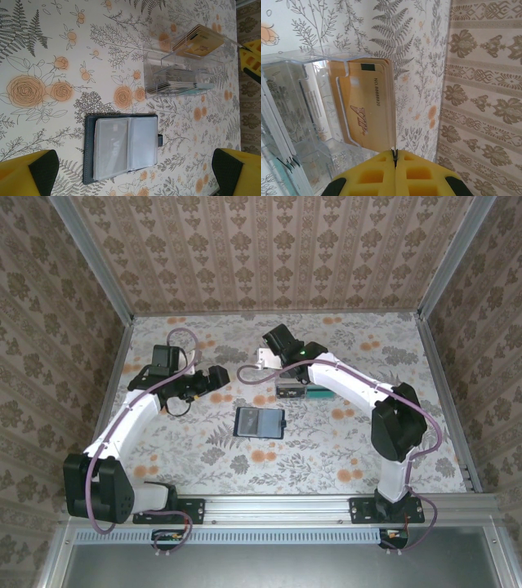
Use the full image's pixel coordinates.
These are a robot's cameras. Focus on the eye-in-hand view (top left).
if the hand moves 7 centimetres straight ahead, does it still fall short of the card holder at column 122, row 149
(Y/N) Y
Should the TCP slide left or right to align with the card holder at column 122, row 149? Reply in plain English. For alignment with the card holder at column 122, row 149, the direction of travel is left.
